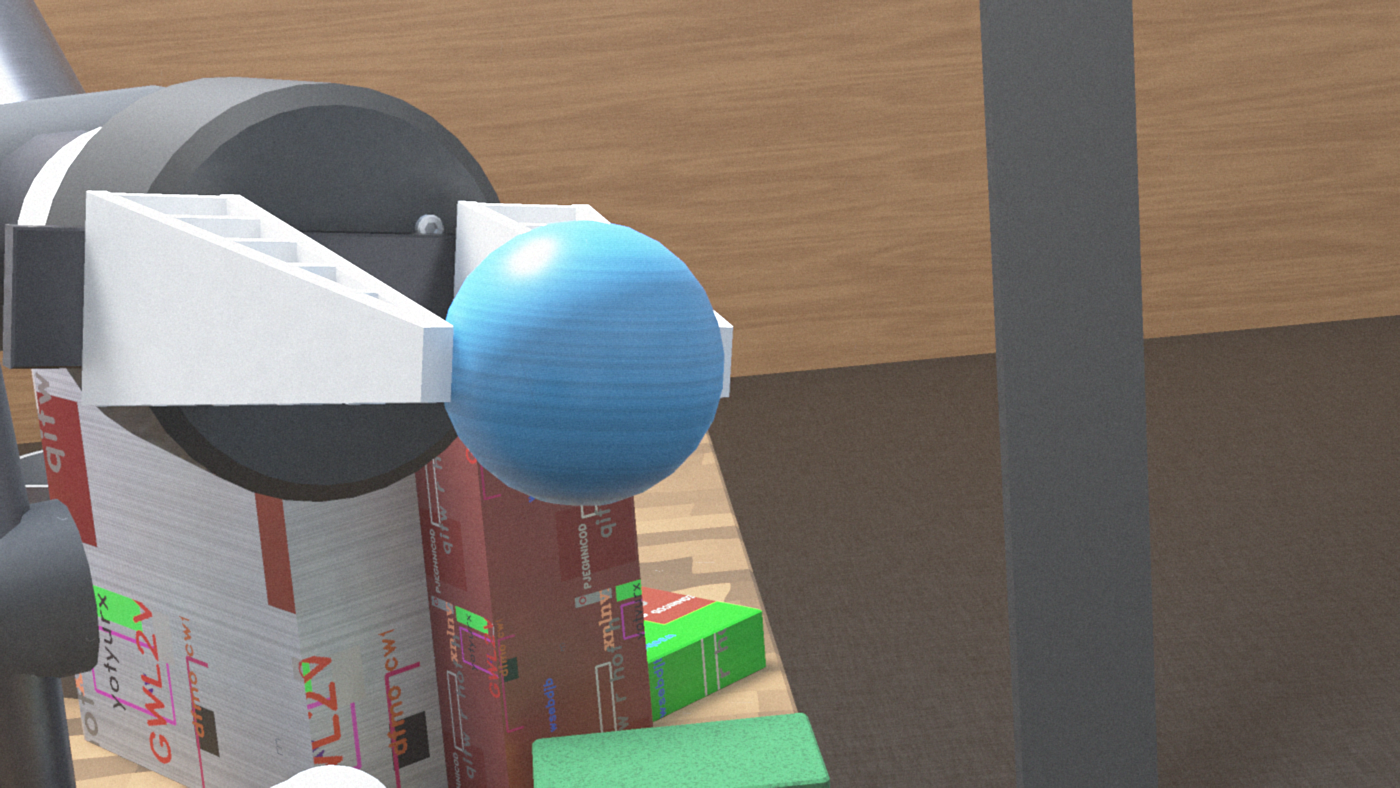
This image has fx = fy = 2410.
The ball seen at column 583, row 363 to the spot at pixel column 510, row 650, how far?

Approximately 54.0 centimeters

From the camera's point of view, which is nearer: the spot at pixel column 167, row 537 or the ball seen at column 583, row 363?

The ball seen at column 583, row 363

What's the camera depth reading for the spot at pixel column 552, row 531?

Approximately 84.9 centimeters

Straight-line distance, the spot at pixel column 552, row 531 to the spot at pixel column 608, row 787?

Approximately 9.8 centimeters

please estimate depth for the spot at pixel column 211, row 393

Approximately 36.4 centimeters

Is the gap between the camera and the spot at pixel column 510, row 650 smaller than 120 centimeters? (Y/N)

Y

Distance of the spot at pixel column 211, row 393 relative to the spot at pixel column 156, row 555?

Approximately 55.2 centimeters

